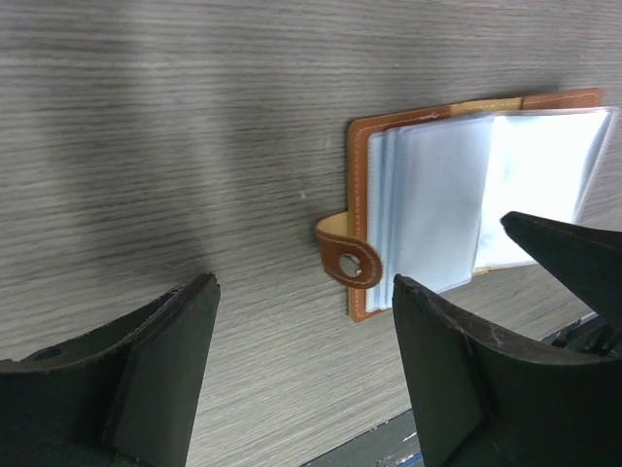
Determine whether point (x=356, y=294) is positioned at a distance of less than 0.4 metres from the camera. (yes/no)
yes

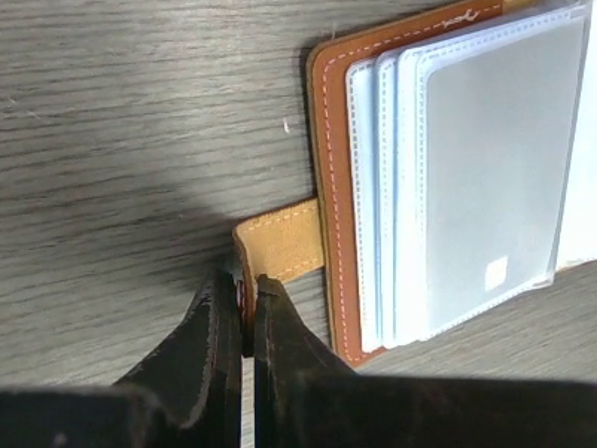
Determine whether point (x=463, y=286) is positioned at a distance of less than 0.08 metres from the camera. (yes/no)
no

